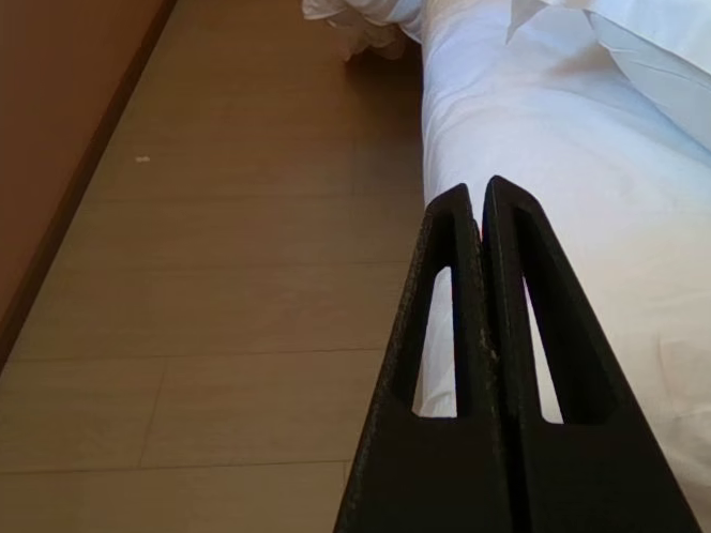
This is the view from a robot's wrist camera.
1. Say which is more distant from the camera: the pale wood-look floor at (212,270) or pixel (145,100).
Probably pixel (145,100).
2. Estimate depth: pixel (182,185).
Estimated at 1262 mm.
3. How much greater is the camera distance to pixel (153,469) than to pixel (510,45)?
Estimated 275 mm.
4. What's the range from the camera to pixel (141,243)?
Pixel (141,243) sits about 1175 mm away.
5. Distance, pixel (153,469) to the pale wood-look floor at (212,270)?
Close to 331 mm.
6. What is the Euclidean distance between pixel (510,45) and pixel (50,225)?
Close to 828 mm.
7. I want to know how far pixel (141,243) is from pixel (182,185).
roughly 144 mm
